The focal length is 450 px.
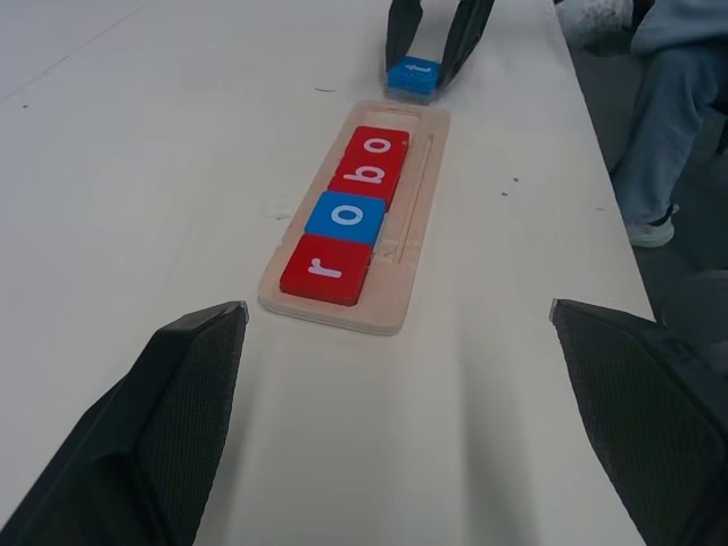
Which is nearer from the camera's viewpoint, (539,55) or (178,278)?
(178,278)

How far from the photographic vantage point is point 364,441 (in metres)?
0.155

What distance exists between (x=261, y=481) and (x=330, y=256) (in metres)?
0.093

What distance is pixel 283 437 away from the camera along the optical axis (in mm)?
155

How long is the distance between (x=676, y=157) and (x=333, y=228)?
1033 mm

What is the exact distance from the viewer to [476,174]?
257 mm

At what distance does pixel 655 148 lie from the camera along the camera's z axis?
950 millimetres

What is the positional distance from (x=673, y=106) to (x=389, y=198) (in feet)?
3.266

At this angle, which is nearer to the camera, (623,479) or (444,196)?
(623,479)

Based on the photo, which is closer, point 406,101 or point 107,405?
point 107,405

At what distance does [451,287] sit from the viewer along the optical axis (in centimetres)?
20.1

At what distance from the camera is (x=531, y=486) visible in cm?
14.6

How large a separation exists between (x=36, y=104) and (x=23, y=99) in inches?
0.52

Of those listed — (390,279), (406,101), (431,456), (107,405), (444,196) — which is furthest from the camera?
(406,101)

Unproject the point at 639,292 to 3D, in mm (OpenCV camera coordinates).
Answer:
(124, 8, 200)

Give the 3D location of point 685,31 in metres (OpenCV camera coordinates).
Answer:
(0.646, -0.492, 0.893)

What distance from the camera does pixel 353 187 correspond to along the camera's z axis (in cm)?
22.9

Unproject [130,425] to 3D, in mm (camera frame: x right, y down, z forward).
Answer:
(-31, 20, 59)

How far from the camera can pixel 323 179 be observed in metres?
0.242

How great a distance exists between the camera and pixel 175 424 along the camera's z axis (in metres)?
0.066

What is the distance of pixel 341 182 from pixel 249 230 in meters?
0.053

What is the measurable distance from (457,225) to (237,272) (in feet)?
0.363

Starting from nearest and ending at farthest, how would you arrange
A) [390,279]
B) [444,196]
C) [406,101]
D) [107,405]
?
[107,405]
[390,279]
[444,196]
[406,101]
